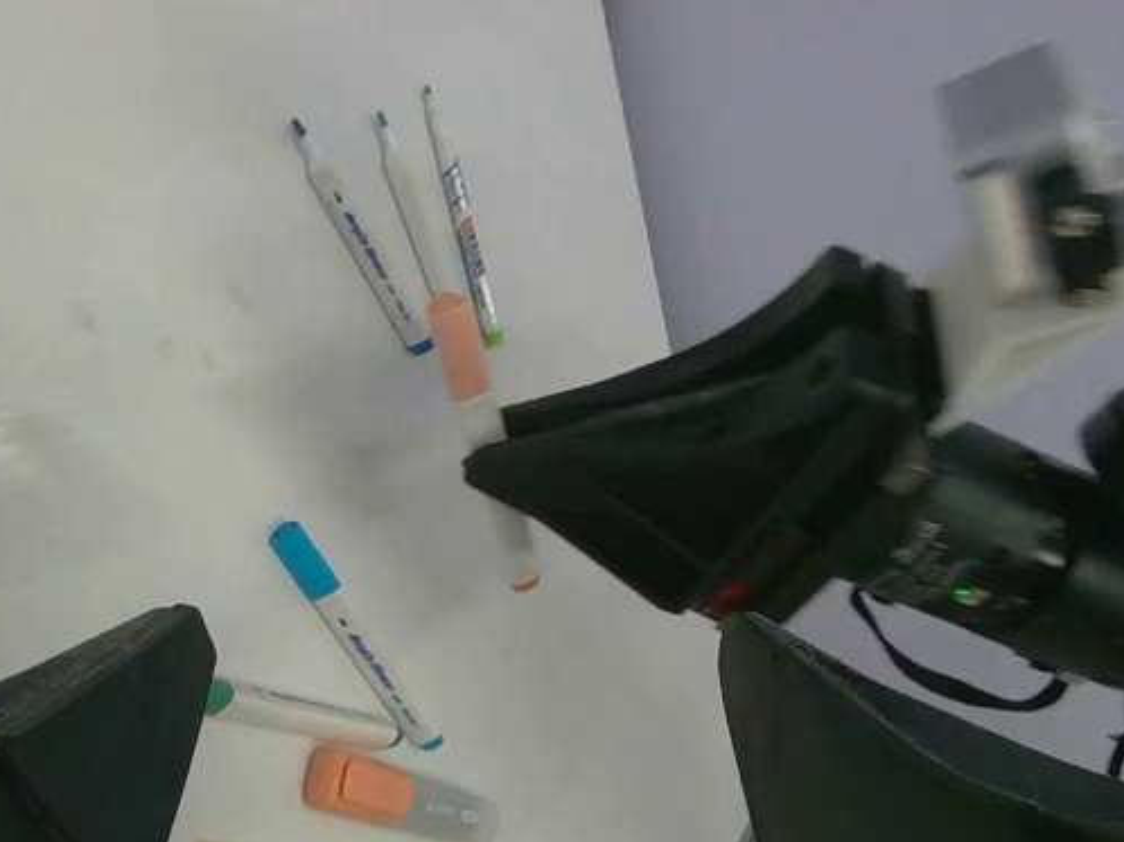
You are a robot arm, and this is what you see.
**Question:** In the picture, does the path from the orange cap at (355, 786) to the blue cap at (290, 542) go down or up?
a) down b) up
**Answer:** b)

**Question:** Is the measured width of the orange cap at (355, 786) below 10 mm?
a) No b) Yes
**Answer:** a)

